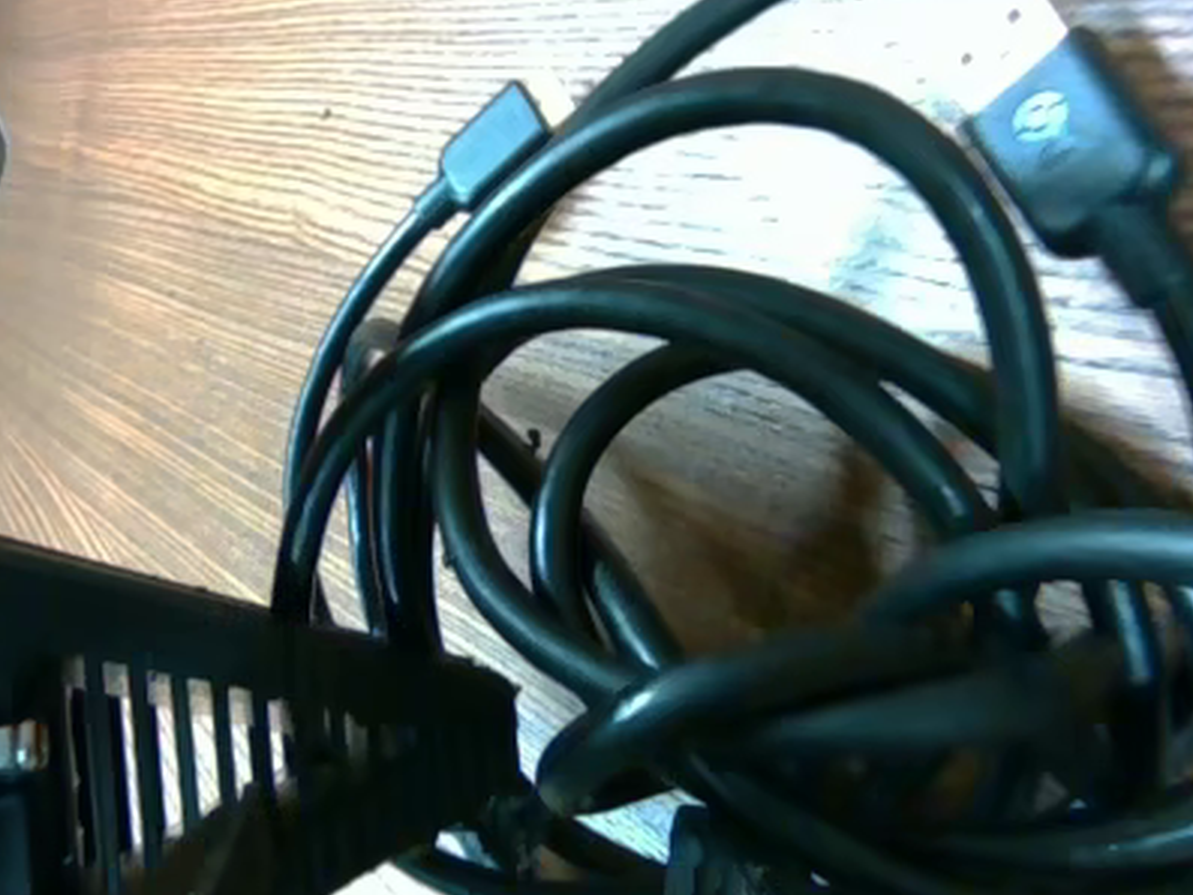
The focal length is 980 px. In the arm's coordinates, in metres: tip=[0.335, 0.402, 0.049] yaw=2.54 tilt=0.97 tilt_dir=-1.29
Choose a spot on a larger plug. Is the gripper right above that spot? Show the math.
Larger plug: at (1071, 136)
Where the gripper would land: (809, 781)
Error right in the picture ≈ 0.042 m
Error up in the picture ≈ 0.074 m
Picture right, in the arm's axes = (cos(yaw), sin(yaw)) = (cos(2.54), sin(2.54)) = (-0.824, 0.566)
Picture up, in the arm's axes = (-sin(yaw), cos(yaw)) = (-0.566, -0.824)
Move = error right × picture right + error up × picture up = 0.042 × (-0.824, 0.566) + 0.074 × (-0.566, -0.824) = (-0.076, -0.037) m
Goal = tip + move = (0.335, 0.402) + (-0.076, -0.037) = (0.259, 0.365) m
Length of the move = √((-0.076)² + (-0.037)²) = 0.085 m
Lined up (within 0.02 m)? 0.085 ≥ 0.02, so no
